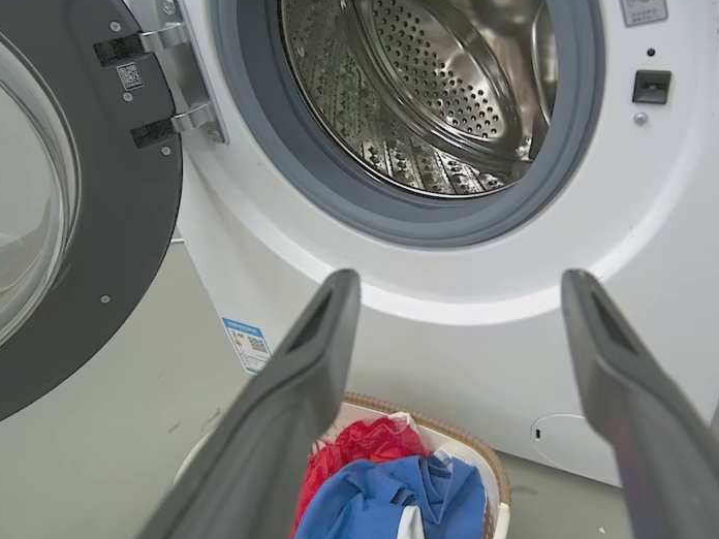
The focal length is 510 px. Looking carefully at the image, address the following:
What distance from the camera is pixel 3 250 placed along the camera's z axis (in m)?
0.466

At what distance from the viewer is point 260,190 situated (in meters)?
0.576

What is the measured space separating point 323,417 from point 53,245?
1.543 ft

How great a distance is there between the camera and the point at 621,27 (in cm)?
30.1

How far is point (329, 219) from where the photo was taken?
0.551 metres

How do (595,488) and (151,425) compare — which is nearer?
(595,488)

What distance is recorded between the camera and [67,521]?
0.723 metres

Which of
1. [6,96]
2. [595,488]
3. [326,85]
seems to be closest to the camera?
[6,96]

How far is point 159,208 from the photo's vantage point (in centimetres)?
53.2

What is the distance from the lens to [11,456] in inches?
32.93

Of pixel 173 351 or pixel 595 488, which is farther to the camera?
pixel 173 351

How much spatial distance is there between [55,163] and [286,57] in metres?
0.230

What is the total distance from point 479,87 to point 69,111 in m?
0.541

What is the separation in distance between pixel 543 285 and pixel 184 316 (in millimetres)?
761

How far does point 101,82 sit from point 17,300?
0.200 m

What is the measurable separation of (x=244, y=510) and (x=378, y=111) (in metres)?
0.790

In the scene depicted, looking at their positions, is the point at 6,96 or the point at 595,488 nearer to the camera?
the point at 6,96

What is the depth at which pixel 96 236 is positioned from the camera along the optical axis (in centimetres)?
50.2

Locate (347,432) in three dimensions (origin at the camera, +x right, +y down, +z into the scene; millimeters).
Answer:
(-13, 185, 596)

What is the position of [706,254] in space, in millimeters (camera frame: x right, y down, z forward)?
(253, -11, 337)

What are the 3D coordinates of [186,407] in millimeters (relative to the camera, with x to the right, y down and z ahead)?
(-260, 210, 840)

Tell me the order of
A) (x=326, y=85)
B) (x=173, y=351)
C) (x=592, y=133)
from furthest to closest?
(x=173, y=351), (x=326, y=85), (x=592, y=133)

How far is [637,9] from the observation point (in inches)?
11.41
